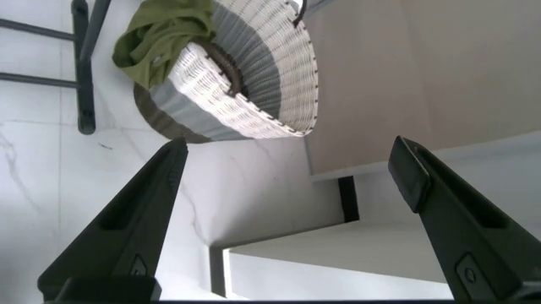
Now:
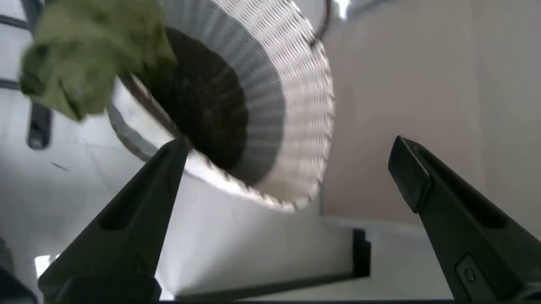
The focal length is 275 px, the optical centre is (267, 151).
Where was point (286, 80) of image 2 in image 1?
[276, 53]
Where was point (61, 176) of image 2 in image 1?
[107, 154]
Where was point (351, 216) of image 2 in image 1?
[336, 169]
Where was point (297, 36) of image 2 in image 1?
[283, 19]
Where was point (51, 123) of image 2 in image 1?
[94, 112]
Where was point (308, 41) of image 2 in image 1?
[292, 21]
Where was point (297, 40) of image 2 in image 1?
[284, 22]
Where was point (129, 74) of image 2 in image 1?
[199, 41]
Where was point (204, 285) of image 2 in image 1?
[230, 237]
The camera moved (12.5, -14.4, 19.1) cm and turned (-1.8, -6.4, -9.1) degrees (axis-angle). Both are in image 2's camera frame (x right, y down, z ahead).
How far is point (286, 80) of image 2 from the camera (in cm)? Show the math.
In image 1: (276, 53)
Lens distortion: small
With the camera's turn undone = (276, 53) rotated by (1.8, 6.4, 9.1) degrees = (324, 47)
Disparity in x = 324 − 286 = 38 px
Pixels from centre = 324 − 267 = 57 px
Depth = (focal length × move right − pixels from centre × move ahead) ÷ disparity = (275 × 12.5 − 57 × 19.1) ÷ 38 = (3437.5 − 1088.7) ÷ 38 = 2348.8 ÷ 38 = 61.8 cm
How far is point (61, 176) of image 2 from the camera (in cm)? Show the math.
In image 1: (107, 154)
Lens distortion: small
With the camera's turn undone = (107, 154) rotated by (1.8, 6.4, 9.1) degrees = (148, 124)
Disparity in x = 148 − 61 = 87 px
Pixels from centre = 148 − 267 = -119 px
Depth = (focal length × move right − pixels from centre × move ahead) ÷ disparity = (275 × 12.5 − (-119) × 19.1) ÷ 87 = (3437.5 − (-2272.9)) ÷ 87 = 5710.4 ÷ 87 = 65.6 cm
